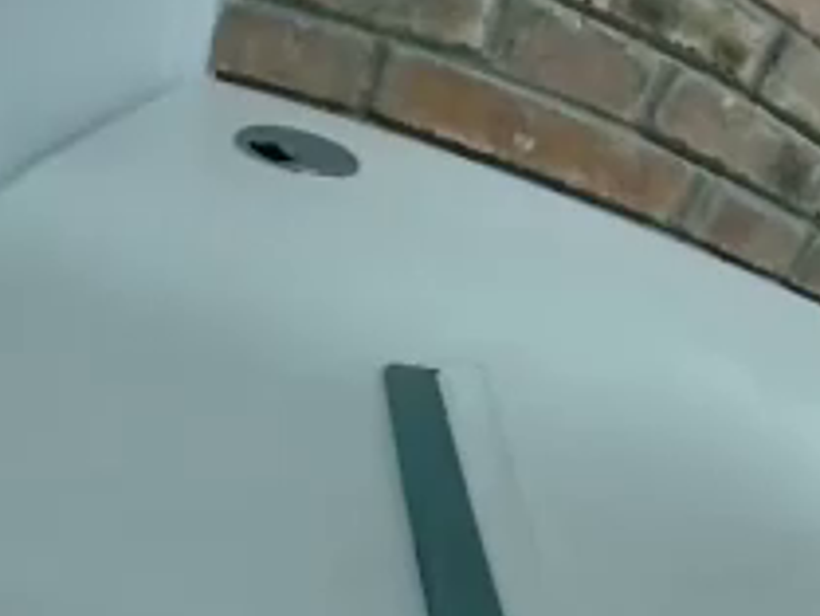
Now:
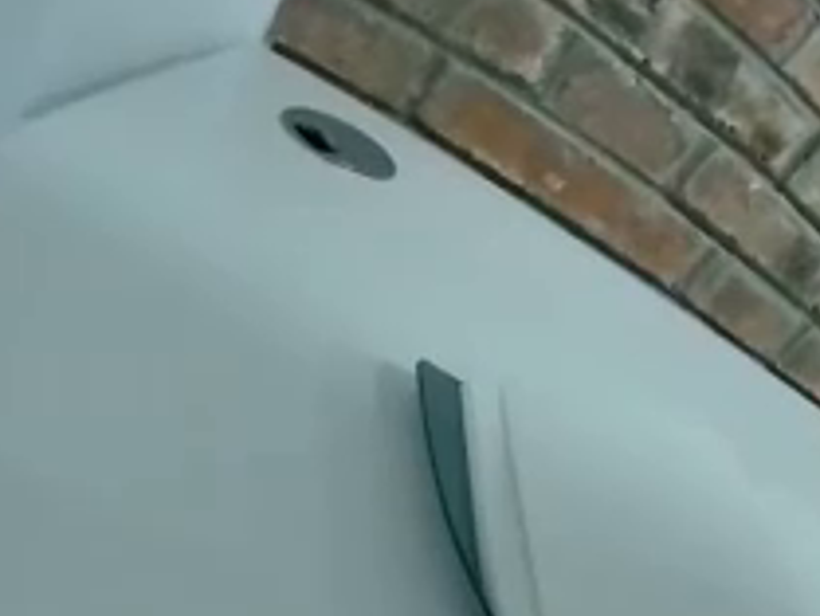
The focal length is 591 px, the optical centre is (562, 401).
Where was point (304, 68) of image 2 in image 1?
[250, 88]
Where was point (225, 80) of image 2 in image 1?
[175, 117]
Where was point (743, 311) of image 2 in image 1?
[745, 232]
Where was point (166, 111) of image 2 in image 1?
[120, 161]
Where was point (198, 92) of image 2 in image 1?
[150, 134]
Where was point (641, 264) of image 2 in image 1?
[629, 206]
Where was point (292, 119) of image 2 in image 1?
[247, 139]
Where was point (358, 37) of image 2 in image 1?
[297, 45]
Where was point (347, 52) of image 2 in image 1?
[288, 63]
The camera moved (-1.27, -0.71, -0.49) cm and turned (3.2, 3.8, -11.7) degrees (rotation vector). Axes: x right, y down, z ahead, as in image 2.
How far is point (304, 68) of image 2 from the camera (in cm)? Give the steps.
Same point in image 1: (250, 88)
Lens distortion: too large to triangulate
Estimated depth: about 34.6 cm
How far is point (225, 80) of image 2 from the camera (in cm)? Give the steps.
Same point in image 1: (175, 117)
Lens distortion: too large to triangulate
Estimated depth: about 26.4 cm
